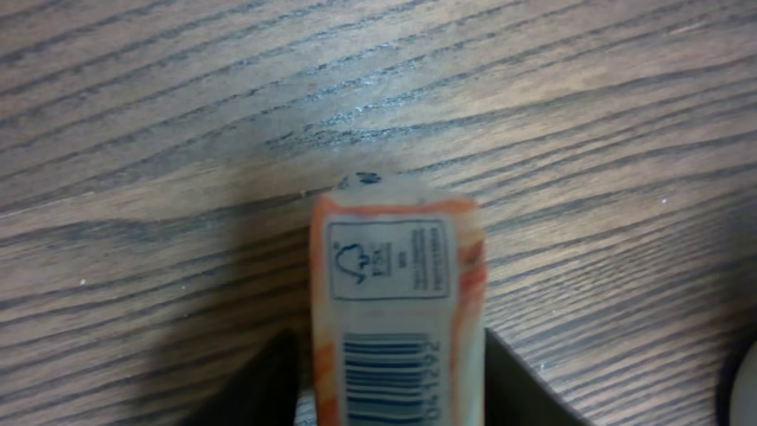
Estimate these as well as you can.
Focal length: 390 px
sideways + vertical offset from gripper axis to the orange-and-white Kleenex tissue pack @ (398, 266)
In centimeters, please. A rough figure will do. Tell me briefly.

Roughly 0 cm right and 4 cm up.

